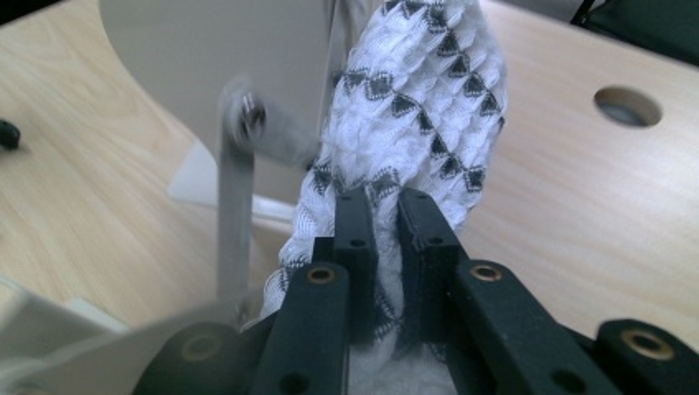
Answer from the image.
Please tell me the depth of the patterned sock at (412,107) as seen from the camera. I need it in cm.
11.9
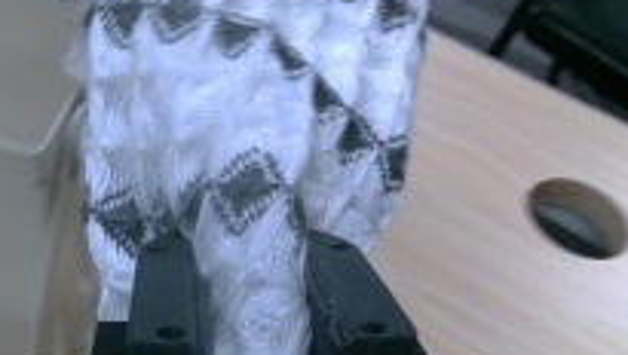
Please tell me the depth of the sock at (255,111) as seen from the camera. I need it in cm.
10.8
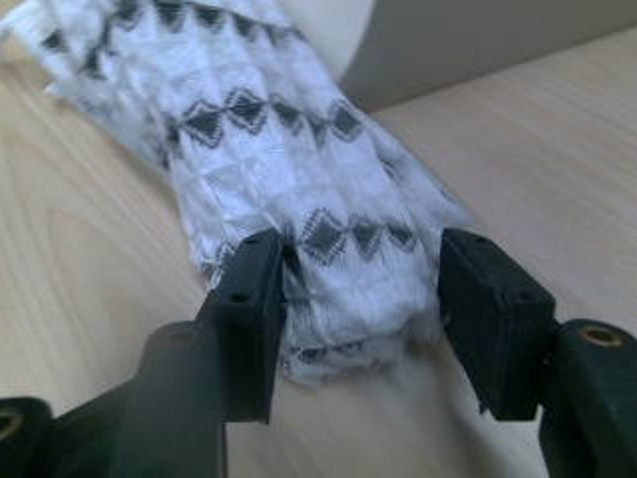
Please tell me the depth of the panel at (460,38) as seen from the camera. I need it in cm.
13.1
